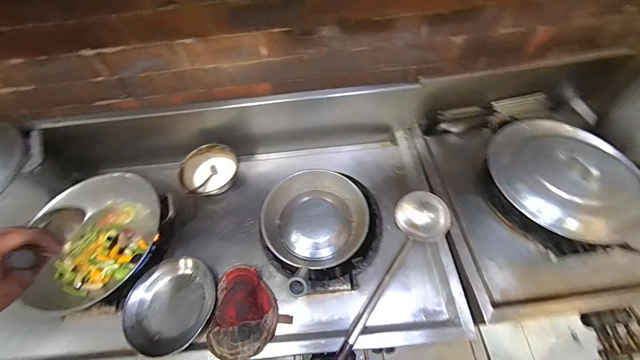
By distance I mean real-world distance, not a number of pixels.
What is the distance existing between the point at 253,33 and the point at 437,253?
0.724 meters

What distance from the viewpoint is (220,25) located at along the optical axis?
631 millimetres

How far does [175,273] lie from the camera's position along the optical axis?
28.38 inches

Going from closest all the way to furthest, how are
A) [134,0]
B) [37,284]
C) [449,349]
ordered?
[134,0]
[37,284]
[449,349]

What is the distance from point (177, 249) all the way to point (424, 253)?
0.677 metres

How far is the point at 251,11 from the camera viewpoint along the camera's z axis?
2.024 feet

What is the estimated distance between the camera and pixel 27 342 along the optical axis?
0.698 m

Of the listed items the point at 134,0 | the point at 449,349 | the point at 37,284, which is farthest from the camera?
the point at 449,349

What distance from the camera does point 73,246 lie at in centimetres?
73.9

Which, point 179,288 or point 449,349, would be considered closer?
point 179,288

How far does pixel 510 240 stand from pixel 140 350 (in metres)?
0.960

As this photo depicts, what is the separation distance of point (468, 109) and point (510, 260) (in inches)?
18.07

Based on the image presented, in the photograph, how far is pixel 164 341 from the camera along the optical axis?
25.05 inches

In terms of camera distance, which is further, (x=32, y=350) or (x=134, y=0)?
(x=32, y=350)

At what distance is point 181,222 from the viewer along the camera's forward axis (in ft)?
2.619

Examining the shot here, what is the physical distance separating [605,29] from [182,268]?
1.297 m

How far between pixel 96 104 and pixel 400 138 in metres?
0.951

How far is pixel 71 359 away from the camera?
0.632m

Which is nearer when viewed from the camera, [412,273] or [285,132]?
[412,273]

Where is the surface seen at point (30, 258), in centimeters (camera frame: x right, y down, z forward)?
(-33.0, 9.0, 31.0)

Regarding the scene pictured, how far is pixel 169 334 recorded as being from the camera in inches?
25.48

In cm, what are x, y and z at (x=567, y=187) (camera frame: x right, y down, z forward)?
(60.8, 1.9, 66.7)

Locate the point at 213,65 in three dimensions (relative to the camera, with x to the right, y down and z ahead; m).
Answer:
(-0.280, -0.302, 0.715)
